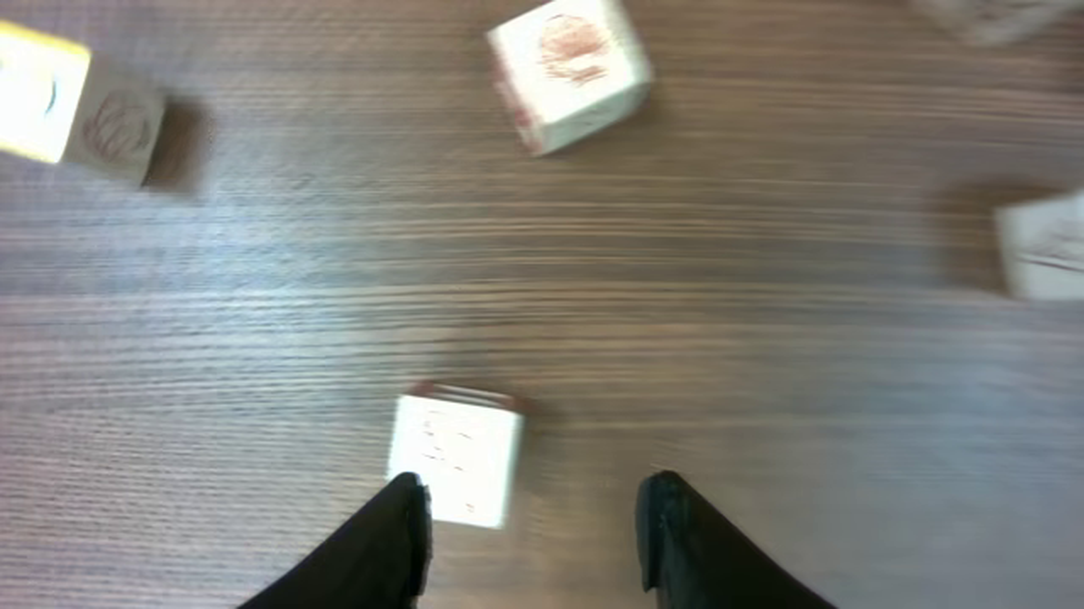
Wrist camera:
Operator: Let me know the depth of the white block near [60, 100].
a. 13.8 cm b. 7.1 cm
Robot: a. 13.8 cm
